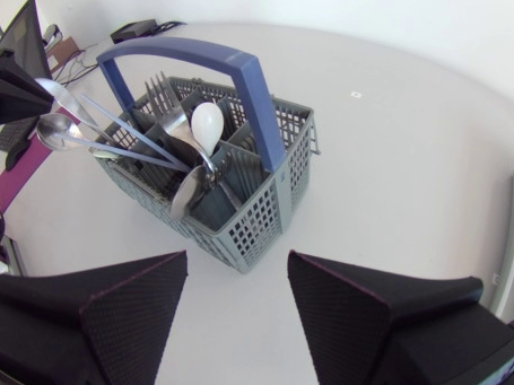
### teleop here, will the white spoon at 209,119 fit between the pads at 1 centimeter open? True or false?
False

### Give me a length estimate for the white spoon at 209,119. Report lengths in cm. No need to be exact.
5

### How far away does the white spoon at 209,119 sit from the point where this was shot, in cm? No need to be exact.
21

